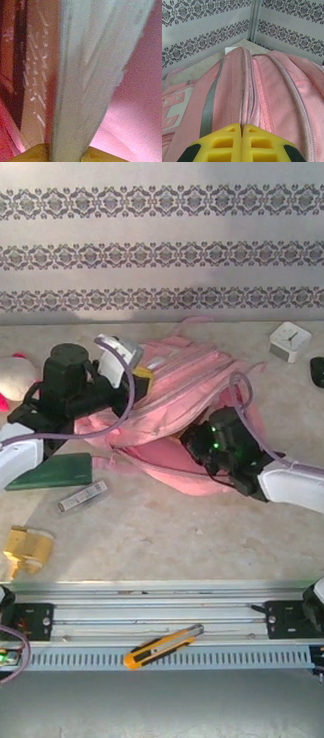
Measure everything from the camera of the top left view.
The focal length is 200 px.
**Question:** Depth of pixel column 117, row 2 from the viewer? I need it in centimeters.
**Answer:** Relative to the camera, pixel column 117, row 2 sits at a depth of 8 centimeters.

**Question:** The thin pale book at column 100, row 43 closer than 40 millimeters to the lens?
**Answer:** no

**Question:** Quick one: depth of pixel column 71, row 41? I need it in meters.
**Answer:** The range from the camera to pixel column 71, row 41 is 0.07 meters.

